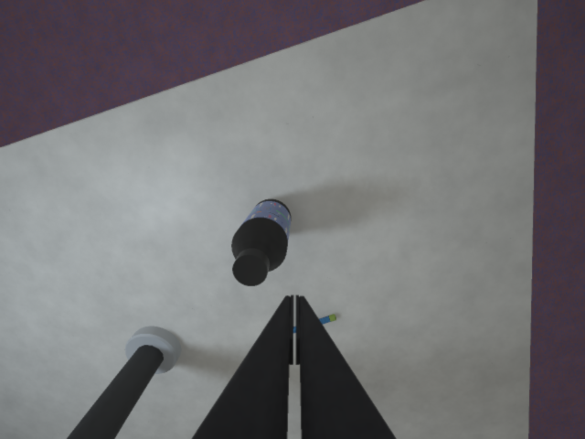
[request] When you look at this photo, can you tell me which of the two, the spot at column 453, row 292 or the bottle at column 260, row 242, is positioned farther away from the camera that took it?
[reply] spot at column 453, row 292
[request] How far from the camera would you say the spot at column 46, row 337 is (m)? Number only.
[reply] 0.422
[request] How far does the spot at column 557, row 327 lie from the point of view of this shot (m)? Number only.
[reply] 1.134
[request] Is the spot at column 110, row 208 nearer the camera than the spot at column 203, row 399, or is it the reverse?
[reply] spot at column 110, row 208
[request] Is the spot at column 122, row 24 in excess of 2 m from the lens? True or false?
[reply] false
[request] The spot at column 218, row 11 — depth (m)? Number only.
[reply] 0.797
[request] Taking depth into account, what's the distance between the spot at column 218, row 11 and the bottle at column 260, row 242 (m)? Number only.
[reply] 0.967
